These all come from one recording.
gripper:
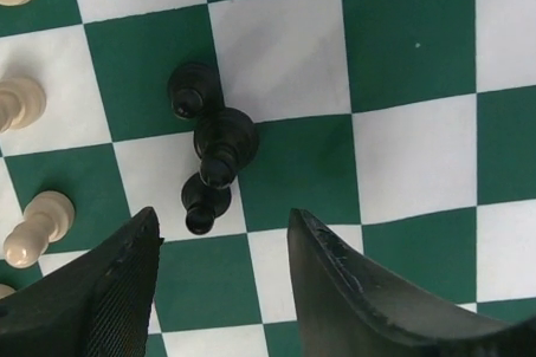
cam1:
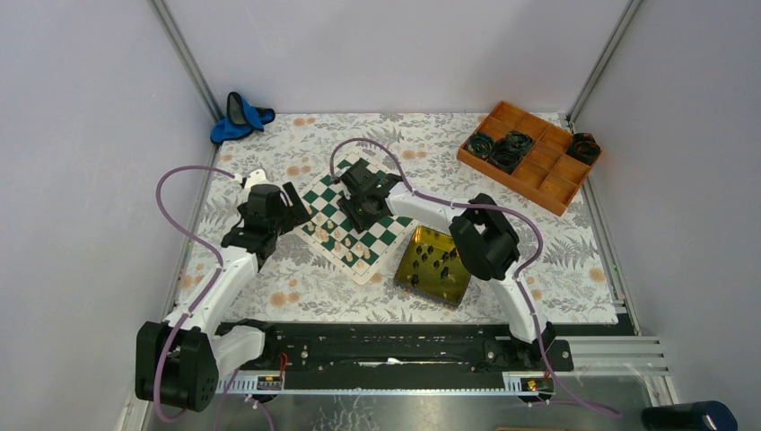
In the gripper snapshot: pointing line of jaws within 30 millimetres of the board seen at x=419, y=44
No
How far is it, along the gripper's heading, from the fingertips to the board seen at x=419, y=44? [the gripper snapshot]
35 millimetres
